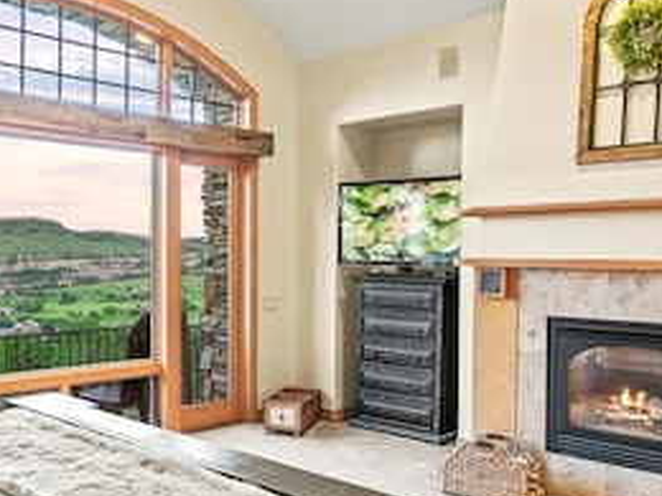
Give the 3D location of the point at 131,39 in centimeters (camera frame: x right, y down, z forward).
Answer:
(-149, -154, 547)

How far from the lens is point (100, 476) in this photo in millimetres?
1815

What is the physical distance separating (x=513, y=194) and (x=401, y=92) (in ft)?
5.03

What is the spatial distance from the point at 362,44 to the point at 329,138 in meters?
0.78

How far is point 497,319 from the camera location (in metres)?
4.86

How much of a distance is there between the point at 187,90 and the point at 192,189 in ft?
2.54

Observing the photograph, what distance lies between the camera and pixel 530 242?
4.68 metres

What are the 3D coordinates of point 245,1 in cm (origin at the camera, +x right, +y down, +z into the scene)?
(-72, -199, 612)

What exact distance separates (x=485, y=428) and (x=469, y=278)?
109cm

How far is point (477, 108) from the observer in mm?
5504

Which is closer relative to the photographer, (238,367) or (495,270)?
(495,270)

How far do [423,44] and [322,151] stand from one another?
119 cm

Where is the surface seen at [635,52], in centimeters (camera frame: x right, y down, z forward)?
(159, -104, 437)

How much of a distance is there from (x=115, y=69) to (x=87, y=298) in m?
1.68

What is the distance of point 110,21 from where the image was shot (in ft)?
17.5

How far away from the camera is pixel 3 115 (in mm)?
4514

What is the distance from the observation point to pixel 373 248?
6.03 m

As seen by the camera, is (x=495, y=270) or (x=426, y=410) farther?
(x=426, y=410)

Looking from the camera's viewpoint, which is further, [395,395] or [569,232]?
[395,395]

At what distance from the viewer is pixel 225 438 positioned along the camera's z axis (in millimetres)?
5613

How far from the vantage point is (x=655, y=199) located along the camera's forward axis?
420 cm
